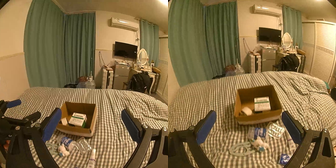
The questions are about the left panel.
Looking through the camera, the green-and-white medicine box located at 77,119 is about 0.40 metres away.
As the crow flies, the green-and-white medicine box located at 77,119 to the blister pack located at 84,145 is 0.15 metres.
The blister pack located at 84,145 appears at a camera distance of 0.33 metres.
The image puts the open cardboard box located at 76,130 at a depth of 0.35 metres.
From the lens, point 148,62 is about 1.91 metres away.
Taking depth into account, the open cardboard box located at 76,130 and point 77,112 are 0.20 metres apart.
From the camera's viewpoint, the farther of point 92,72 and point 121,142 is point 92,72.
